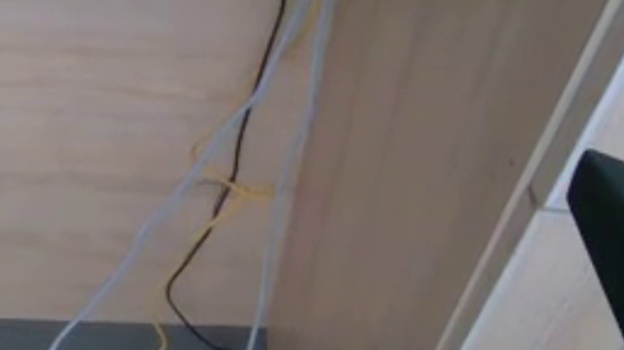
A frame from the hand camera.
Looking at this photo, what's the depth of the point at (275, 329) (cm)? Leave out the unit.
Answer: 120.7
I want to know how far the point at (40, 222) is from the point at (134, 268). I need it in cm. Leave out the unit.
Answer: 16.1
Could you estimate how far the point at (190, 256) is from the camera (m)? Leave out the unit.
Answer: 1.178
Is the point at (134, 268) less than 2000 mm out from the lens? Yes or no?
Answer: yes
